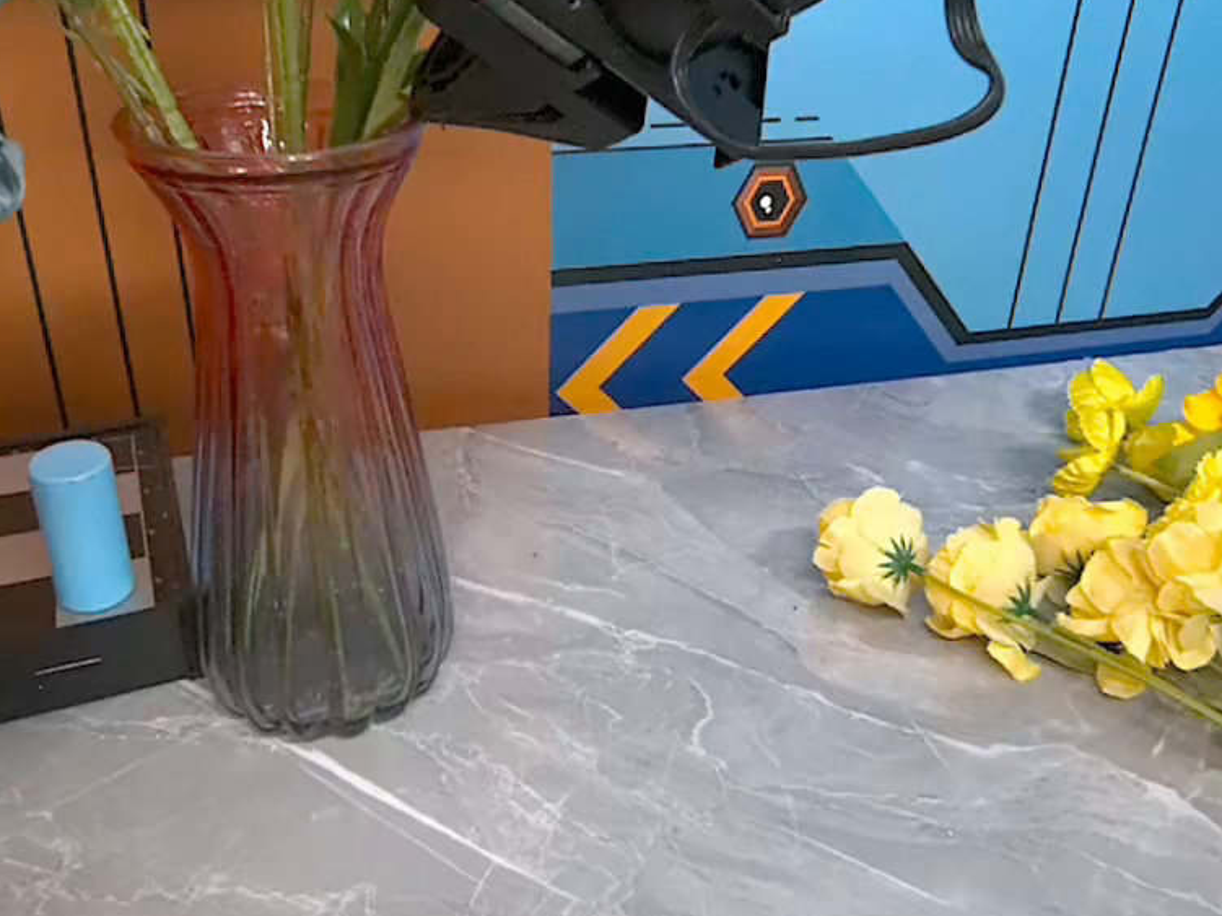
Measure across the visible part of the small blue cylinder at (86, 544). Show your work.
Real size ≈ 6.4 cm
Edge pixels: (65, 441), (100, 611)
Size in the image = √((100 − 65)² + (611 − 441)²) = 174 px
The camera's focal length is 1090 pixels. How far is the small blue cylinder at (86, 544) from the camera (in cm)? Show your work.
Depth = focal length × real size / size in the image = 1090 × 6.4 / 174 = 40.1 cm
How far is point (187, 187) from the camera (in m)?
0.337
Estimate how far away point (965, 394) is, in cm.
69.6
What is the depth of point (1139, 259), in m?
0.742
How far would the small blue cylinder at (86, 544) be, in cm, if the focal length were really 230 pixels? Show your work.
Depth = focal length × real size / size in the image = 230 × 6.4 / 174 = 8.5 cm
